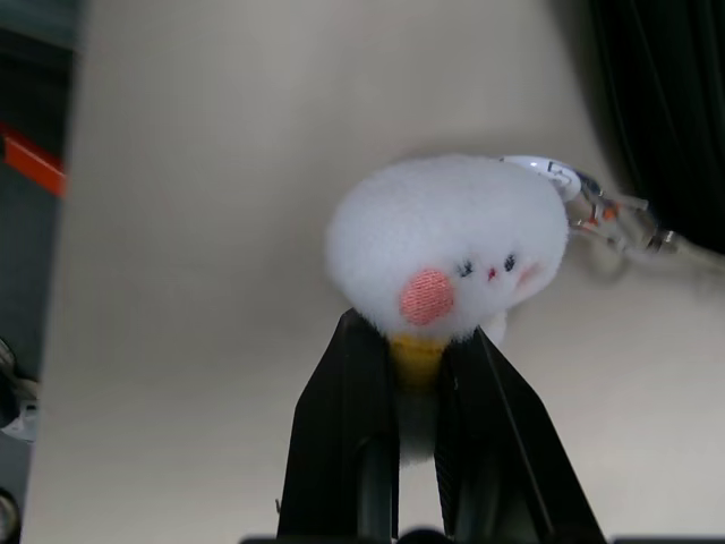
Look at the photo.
Pixel (309,394) has a depth from the camera of 6.6 centimeters.
From the viewpoint of this photo, pixel (502,222) is 7.3 centimeters away.
Pixel (308,431) lies at roughly 6.3 centimeters from the camera.
Pixel (503,221) is at a depth of 7.3 centimeters.
